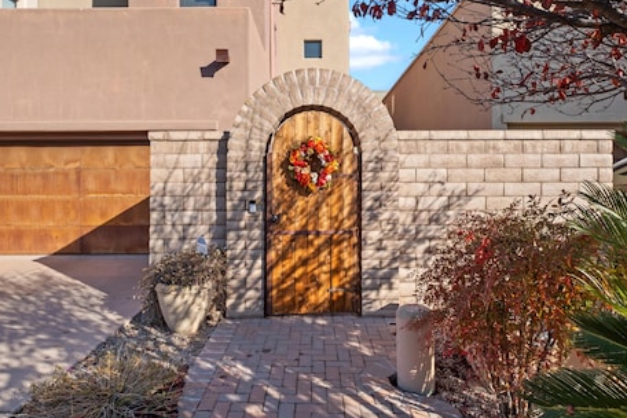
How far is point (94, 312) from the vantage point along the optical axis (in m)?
6.44

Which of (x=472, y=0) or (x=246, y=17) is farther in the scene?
(x=246, y=17)

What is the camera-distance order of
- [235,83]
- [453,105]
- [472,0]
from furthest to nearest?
1. [453,105]
2. [235,83]
3. [472,0]

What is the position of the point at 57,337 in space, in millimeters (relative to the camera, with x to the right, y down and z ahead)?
(-2940, 1464, 5478)

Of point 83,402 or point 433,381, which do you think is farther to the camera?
point 433,381

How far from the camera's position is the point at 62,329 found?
577cm

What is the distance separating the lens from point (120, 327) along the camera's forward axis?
5879 millimetres

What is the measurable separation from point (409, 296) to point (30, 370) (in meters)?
4.32

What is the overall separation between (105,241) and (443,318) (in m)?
8.88

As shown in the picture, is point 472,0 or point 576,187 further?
point 576,187

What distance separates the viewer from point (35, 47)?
9.97 m

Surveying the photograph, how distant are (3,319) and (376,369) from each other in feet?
15.7

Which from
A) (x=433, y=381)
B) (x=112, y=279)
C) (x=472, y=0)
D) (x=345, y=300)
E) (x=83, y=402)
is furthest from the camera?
(x=112, y=279)

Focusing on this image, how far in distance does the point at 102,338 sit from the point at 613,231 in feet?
17.1

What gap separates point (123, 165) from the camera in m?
10.4

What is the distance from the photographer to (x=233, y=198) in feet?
20.5

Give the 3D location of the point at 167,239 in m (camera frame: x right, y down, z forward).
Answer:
(-1.99, 0.41, 6.45)

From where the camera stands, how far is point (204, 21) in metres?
10.1

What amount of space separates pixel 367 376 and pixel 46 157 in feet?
29.9

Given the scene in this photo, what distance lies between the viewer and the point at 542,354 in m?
3.37

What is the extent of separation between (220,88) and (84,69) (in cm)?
293

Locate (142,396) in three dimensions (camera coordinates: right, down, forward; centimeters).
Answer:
(-126, 137, 354)

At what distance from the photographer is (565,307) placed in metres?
3.13
